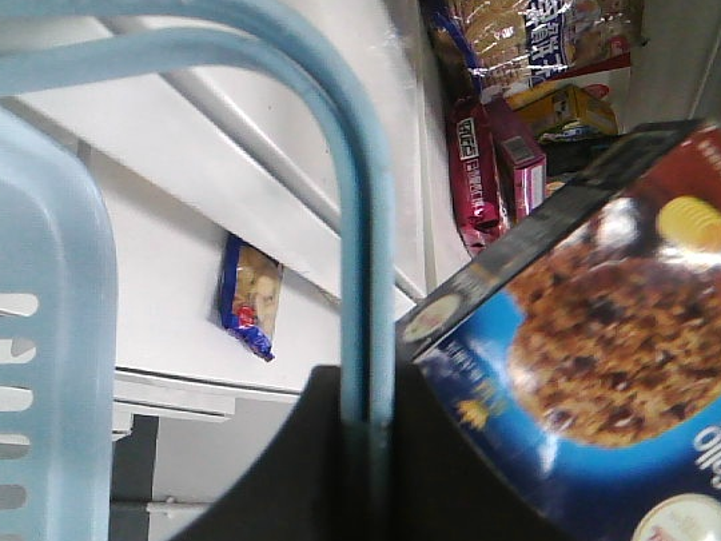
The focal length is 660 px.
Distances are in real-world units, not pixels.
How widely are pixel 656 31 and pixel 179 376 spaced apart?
2.011 ft

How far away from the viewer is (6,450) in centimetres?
24.8

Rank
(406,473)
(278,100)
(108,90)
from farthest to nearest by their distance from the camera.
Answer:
(278,100) > (108,90) > (406,473)

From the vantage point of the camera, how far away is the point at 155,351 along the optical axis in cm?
67.2

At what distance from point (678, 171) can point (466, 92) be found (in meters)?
0.470

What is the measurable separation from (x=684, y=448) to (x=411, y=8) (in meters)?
0.462

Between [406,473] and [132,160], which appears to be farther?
[132,160]

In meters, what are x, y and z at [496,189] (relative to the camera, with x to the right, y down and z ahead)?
(0.125, -0.074, 0.599)

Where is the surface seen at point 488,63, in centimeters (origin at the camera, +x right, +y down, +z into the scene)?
(11.6, -18.8, 59.2)

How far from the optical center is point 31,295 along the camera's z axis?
0.828 feet

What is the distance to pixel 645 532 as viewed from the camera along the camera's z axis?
0.635 ft

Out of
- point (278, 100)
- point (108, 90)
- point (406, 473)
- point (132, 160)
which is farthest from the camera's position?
point (278, 100)

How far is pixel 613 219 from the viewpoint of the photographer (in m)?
0.188

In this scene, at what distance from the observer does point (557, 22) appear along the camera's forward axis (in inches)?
22.29

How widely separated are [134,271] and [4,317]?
0.402 meters

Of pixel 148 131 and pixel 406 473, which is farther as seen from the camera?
pixel 148 131

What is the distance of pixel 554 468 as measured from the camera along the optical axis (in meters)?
0.190

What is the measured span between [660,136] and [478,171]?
405mm

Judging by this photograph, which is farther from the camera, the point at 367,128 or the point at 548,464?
the point at 548,464

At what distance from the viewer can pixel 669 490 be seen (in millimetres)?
191

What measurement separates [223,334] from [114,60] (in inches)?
27.01

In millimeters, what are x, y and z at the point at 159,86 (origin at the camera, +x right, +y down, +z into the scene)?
(-55, -51, 181)

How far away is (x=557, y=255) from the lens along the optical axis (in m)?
0.190
